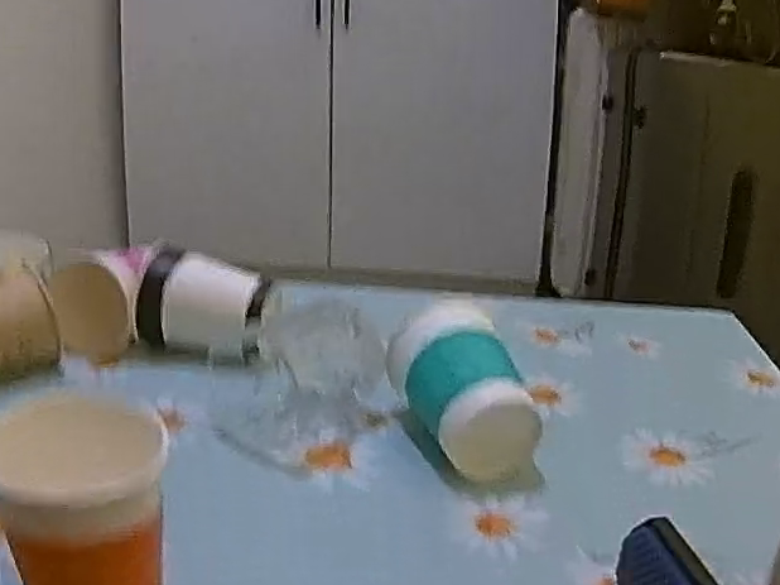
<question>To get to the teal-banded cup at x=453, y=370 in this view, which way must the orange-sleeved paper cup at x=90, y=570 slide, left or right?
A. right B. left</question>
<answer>A.</answer>
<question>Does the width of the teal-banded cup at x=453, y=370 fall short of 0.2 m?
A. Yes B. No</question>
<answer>A.</answer>
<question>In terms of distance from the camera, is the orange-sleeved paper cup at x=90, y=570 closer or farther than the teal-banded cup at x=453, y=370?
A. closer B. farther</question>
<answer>A.</answer>
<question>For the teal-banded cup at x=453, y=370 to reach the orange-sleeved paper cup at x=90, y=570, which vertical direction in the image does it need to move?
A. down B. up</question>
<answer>A.</answer>
